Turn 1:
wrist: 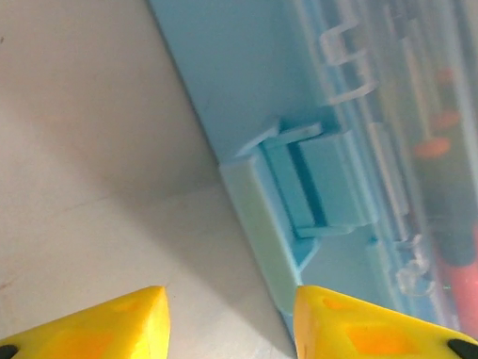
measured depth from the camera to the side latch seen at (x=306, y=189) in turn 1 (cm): 13
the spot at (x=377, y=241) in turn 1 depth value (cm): 13
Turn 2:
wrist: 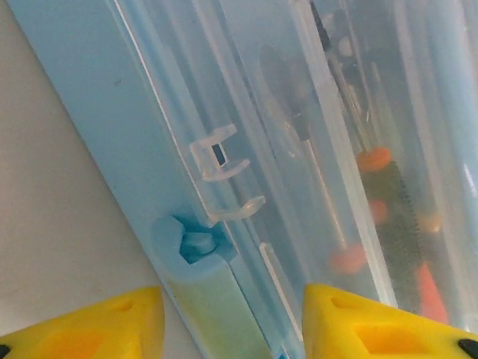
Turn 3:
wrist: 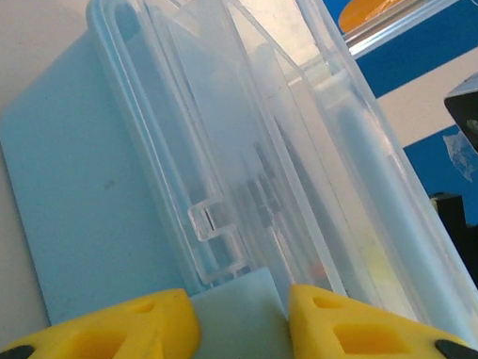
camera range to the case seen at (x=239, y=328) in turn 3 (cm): 9
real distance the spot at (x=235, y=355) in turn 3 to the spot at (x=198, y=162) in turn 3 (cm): 6
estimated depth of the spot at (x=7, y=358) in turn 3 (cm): 6
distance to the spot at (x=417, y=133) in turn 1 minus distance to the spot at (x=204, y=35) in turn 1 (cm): -2
